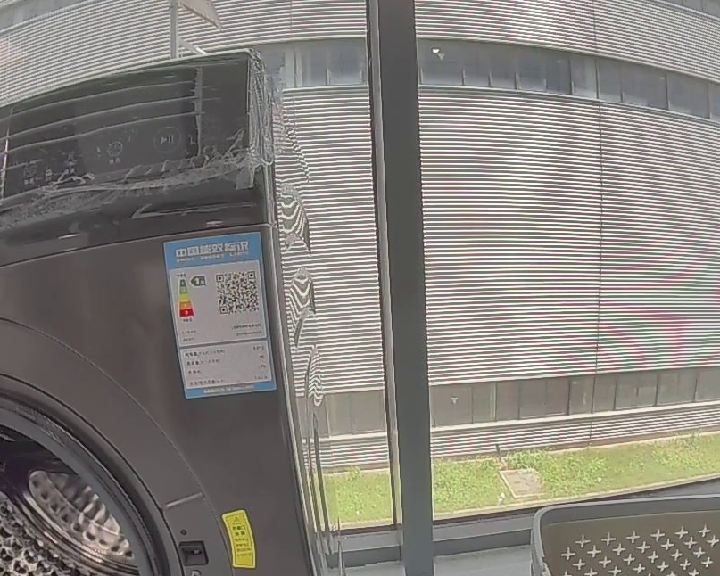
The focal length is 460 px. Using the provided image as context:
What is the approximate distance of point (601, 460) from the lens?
1035 millimetres

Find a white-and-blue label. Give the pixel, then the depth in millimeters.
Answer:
[219, 313], 318 millimeters

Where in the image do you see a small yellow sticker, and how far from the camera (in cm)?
(241,537), 32.7 cm

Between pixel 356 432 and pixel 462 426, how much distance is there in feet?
0.823

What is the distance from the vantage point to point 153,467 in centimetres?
33.0

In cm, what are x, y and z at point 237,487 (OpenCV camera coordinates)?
(-9.6, 14.6, 32.6)

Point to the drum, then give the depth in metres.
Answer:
(33, 543), 0.490 metres

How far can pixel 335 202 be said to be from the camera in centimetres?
93.8

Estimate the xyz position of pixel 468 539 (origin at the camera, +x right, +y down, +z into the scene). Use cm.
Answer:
(25.1, 58.0, 95.1)

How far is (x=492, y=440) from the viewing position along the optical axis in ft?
3.347

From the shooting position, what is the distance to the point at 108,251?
0.312m

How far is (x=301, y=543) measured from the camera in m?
0.330

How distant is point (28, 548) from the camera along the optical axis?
0.481 meters

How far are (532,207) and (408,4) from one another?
472 millimetres

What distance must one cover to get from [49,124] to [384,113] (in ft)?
2.029

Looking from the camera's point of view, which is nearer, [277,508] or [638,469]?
[277,508]

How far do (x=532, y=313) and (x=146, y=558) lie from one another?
35.23 inches

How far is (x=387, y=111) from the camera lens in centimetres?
83.6

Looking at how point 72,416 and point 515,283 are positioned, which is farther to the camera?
point 515,283
